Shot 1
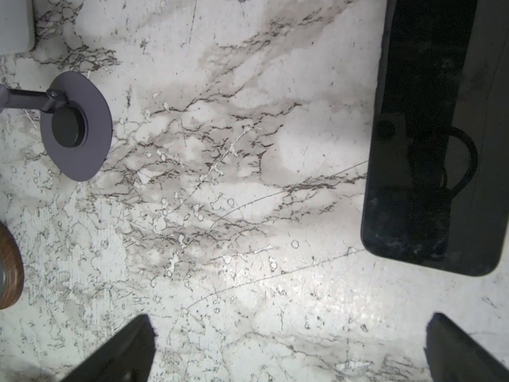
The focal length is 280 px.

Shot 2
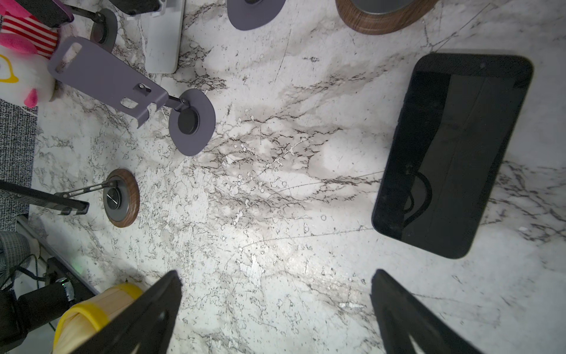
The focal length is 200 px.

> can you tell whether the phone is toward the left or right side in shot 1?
right
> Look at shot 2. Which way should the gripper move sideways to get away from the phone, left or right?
left
